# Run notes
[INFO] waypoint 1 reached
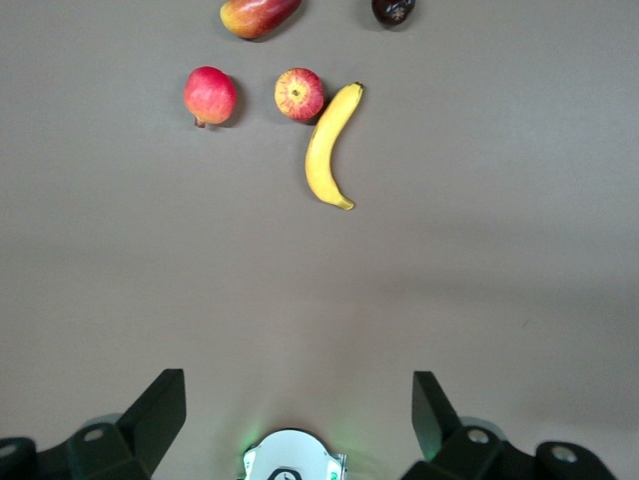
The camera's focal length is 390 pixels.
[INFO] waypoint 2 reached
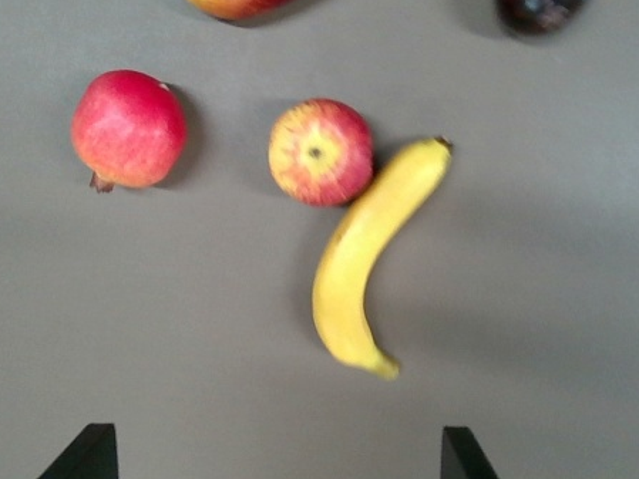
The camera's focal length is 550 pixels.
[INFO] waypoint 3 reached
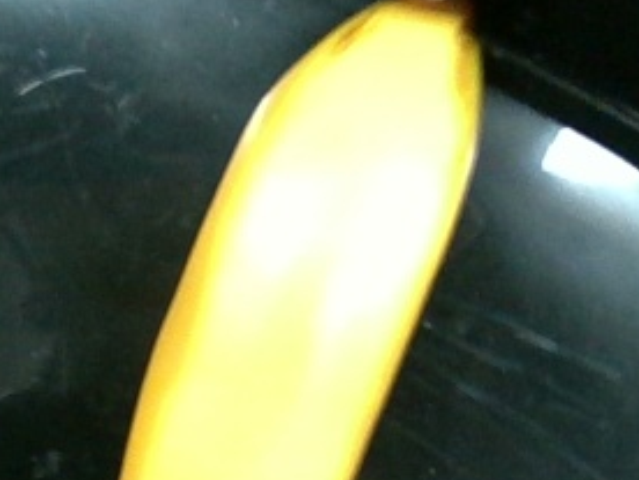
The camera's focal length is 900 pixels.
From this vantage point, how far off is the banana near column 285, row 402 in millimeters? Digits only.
126
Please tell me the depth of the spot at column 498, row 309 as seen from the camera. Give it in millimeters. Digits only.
166
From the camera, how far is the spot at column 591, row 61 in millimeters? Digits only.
160
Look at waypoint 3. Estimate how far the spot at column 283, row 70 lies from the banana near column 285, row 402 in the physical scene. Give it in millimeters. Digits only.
63
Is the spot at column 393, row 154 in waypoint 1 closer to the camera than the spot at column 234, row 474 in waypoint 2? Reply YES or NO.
NO
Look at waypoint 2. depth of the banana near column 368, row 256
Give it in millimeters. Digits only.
402
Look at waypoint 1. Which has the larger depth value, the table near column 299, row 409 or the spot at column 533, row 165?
table near column 299, row 409
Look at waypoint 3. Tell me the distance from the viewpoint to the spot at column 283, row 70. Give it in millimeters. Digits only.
161
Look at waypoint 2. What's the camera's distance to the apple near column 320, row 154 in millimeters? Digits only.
363
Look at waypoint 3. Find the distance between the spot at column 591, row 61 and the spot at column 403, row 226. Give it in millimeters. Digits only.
58
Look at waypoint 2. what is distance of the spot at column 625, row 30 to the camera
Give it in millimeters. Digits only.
402
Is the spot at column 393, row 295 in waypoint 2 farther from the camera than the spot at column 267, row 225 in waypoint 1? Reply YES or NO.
NO
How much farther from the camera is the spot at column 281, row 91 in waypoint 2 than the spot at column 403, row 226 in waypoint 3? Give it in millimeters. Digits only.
294
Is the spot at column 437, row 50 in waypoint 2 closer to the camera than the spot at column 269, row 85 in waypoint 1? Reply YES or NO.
YES
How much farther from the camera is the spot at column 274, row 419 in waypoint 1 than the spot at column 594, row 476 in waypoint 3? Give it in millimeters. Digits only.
569
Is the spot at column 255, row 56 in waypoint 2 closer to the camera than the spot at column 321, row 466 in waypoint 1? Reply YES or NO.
YES
